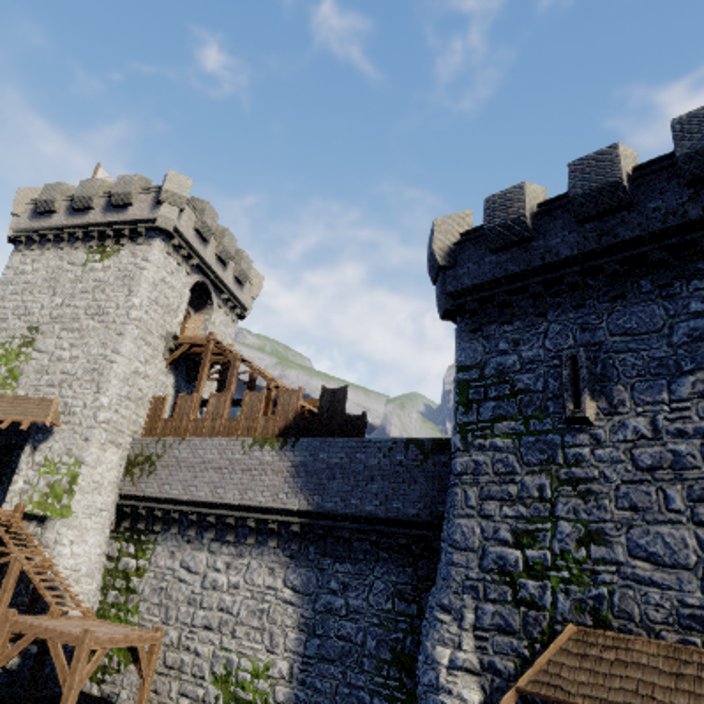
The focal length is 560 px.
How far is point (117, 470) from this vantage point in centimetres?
2416

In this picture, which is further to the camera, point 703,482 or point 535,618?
point 535,618

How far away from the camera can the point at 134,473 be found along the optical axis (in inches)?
980

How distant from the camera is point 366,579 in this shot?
1868 centimetres

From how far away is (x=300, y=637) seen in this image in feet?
62.3

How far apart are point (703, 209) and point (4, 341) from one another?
95.5 ft

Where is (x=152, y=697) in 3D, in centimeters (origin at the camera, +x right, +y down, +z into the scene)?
(-721, 1224, 2077)

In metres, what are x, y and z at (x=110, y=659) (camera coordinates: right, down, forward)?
(-9.49, 11.84, 22.32)

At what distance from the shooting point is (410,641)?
17396 mm

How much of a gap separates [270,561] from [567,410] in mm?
11830

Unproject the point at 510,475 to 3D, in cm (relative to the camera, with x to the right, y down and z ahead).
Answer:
(388, 301, 1495)

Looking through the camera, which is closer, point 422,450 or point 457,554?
point 457,554

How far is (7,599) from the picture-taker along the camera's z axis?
1972cm

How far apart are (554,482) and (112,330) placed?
2016cm

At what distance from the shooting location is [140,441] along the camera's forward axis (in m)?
25.5

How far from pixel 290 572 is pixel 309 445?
4.28 meters

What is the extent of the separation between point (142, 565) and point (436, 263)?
55.8 feet

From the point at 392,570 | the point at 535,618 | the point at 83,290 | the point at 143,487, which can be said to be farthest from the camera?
the point at 83,290

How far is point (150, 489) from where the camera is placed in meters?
24.0

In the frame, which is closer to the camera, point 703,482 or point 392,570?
point 703,482

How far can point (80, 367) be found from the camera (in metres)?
25.3

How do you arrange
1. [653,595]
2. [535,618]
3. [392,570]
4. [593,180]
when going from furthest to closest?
[392,570] > [593,180] > [535,618] > [653,595]

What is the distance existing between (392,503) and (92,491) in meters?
12.9
